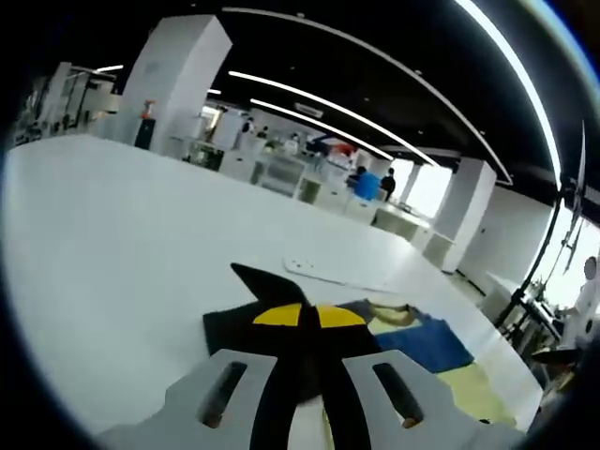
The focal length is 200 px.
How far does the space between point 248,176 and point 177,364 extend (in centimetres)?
209.4

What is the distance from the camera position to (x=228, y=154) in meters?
1.937

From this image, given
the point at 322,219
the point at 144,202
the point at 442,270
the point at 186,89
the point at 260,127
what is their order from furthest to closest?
the point at 260,127 > the point at 442,270 > the point at 186,89 > the point at 322,219 > the point at 144,202

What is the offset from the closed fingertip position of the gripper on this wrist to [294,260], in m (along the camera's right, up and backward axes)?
(-0.026, -0.035, -0.307)

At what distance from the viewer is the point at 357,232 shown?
33.21 inches

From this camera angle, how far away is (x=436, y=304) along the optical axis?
45.0 centimetres

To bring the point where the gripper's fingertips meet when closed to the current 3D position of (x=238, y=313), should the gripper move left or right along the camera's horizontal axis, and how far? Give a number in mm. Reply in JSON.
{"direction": "left", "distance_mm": 85}

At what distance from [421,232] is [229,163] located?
9.134 feet

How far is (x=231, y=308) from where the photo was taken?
0.237 metres

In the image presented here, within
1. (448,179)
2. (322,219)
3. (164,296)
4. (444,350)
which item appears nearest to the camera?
(164,296)

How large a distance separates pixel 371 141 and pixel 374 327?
7091 millimetres

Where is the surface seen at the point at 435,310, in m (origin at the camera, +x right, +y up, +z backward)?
(0.340, -0.239, -0.412)

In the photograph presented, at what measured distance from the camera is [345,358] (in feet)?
0.213

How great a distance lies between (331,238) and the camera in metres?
0.647

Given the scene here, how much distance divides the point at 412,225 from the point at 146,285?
10.302 ft

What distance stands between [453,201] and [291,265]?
4503 millimetres

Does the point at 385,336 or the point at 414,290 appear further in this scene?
the point at 414,290

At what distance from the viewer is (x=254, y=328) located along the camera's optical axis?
86 millimetres

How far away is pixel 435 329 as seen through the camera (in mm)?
320

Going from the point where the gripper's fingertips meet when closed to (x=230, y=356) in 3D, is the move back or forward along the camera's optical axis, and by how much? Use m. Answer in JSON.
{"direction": "back", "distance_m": 0.064}

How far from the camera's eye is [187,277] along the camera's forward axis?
25.1 cm

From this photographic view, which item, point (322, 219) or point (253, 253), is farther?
point (322, 219)

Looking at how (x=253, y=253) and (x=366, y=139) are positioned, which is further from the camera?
(x=366, y=139)

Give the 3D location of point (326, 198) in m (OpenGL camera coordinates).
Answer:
(0.213, 0.261, -2.261)

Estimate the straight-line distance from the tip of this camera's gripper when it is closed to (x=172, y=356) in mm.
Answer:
163

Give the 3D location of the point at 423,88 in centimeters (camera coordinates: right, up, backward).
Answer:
(173.5, 199.5, -212.7)

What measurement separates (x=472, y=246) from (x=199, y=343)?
214.56 inches
